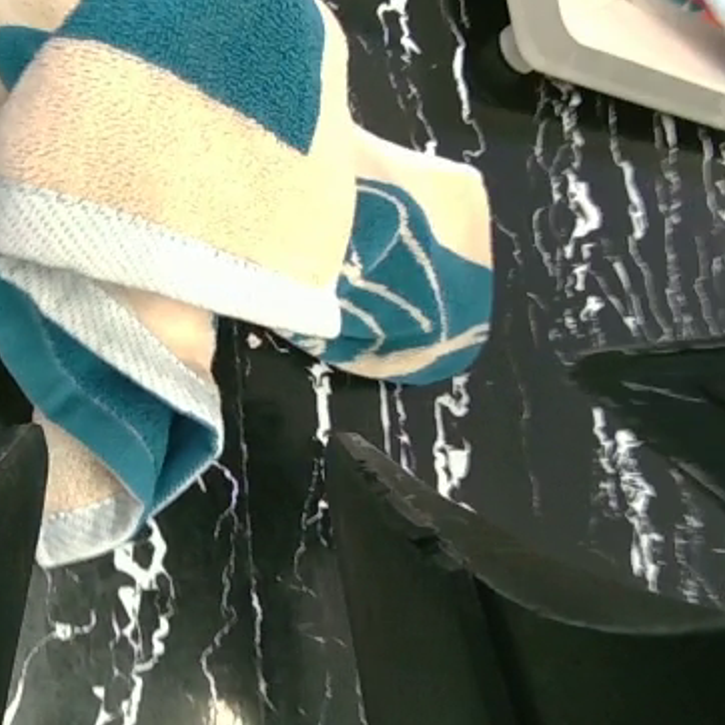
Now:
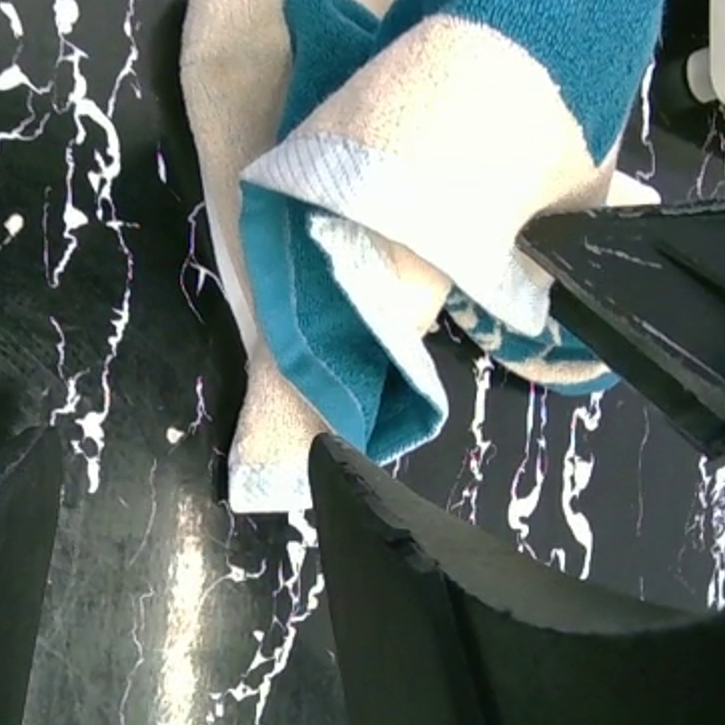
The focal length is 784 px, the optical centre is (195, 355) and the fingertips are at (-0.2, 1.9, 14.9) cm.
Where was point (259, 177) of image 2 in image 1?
out of view
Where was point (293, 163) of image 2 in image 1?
out of view
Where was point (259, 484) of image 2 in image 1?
[56, 534]
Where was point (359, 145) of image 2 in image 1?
[0, 179]
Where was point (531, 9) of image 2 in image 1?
[135, 15]
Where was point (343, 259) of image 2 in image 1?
[44, 295]
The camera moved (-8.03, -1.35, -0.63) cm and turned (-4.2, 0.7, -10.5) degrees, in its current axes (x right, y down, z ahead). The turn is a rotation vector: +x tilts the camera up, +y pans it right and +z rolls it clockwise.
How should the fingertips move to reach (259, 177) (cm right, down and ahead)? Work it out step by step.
Same point in image 1: out of view, so can't triangulate
Estimated depth ≈ 21.3 cm
Right of the camera = (x − centre x) × depth / focal length = (259 − 195) × 21.3 / 784 = 1.7 cm
Down from the camera = (y − centre y) × depth / focal length = (177 − 355) × 21.3 / 784 = -4.8 cm
Offset = (right, down, depth) − fingertips = (1.7, -4.8, 21.3) − (-0.2, 1.9, 14.9) = (1.9, -6.7, 6.4) cm
Is that point where the fingertips would close? no
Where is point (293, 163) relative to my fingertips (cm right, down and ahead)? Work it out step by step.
Same point in image 1: out of view, so can't triangulate
Estimated depth ≈ 20.6 cm
Right of the camera = (x − centre x) × depth / focal length = (293 − 195) × 20.6 / 784 = 2.6 cm
Down from the camera = (y − centre y) × depth / focal length = (163 − 355) × 20.6 / 784 = -5.0 cm
Offset = (right, down, depth) − fingertips = (2.6, -5.0, 20.6) − (-0.2, 1.9, 14.9) = (2.8, -6.9, 5.7) cm
Is that point where the fingertips would close? no
